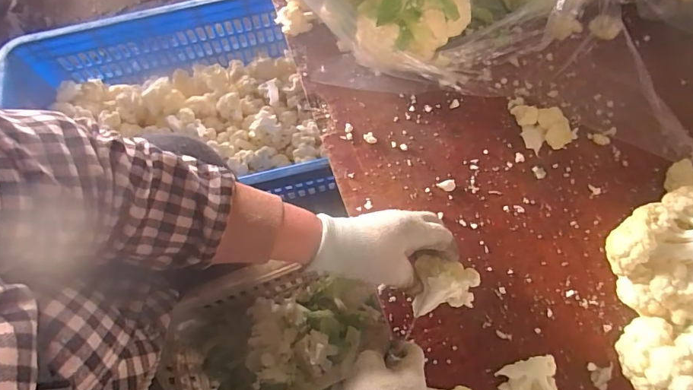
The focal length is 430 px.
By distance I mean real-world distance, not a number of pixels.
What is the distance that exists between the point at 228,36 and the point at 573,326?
0.711 m

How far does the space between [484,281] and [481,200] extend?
9.7cm

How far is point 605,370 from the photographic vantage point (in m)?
0.420

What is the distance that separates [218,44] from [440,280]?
0.618 metres

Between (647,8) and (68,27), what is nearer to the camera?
(647,8)

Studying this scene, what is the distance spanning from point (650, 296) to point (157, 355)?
431mm

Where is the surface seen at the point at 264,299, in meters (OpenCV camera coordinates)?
(-0.119, 0.152, 0.622)

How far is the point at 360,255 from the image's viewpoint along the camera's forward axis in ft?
1.238

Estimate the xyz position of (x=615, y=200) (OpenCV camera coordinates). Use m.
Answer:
(0.313, 0.006, 0.488)

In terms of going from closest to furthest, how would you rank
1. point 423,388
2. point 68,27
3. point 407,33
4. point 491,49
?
point 423,388 < point 407,33 < point 491,49 < point 68,27

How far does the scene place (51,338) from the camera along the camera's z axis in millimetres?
249

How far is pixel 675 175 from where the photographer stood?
1.508 feet

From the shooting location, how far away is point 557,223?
48.2 cm

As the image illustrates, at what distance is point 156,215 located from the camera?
336mm

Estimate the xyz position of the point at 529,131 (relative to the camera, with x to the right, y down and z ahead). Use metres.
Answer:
(0.222, -0.076, 0.510)

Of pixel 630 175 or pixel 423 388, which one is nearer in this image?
pixel 423 388

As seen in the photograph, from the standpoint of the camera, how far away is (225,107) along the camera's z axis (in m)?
0.764

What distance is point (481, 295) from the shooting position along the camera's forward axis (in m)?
0.453

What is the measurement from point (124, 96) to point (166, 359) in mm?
458

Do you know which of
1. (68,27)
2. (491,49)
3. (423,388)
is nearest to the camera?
(423,388)

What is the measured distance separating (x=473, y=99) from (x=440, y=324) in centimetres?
28.4

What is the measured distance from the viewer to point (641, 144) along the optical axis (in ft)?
1.675
